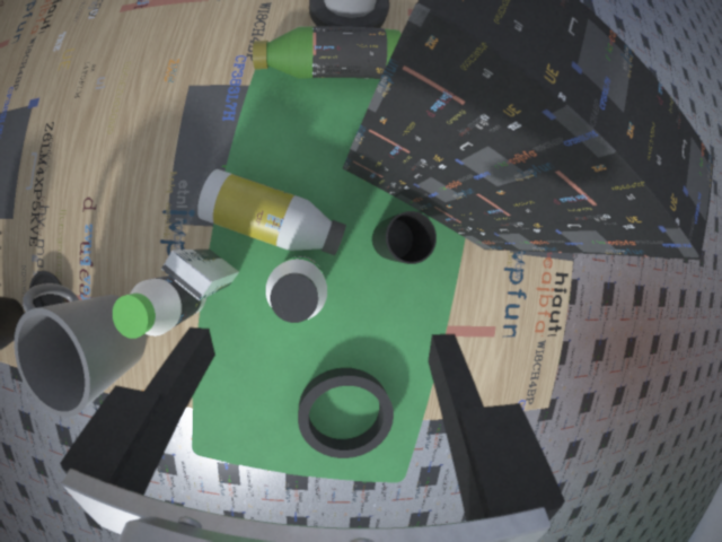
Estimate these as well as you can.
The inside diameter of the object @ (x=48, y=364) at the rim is 8 cm.
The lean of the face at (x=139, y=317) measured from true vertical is 90°.
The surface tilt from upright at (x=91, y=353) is 2°.
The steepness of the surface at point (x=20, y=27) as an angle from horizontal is 0°.
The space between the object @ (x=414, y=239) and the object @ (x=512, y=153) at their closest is 2 cm.
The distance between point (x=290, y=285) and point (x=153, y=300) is 11 cm.
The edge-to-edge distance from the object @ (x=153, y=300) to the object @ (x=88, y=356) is 4 cm.
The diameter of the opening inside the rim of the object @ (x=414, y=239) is 4 cm.
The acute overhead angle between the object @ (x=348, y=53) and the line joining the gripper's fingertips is 3°.
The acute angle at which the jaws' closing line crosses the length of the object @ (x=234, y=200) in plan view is 19°.
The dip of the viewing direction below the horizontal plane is 81°.
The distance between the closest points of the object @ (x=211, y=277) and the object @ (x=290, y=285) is 4 cm.
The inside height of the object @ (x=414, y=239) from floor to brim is 6 cm.
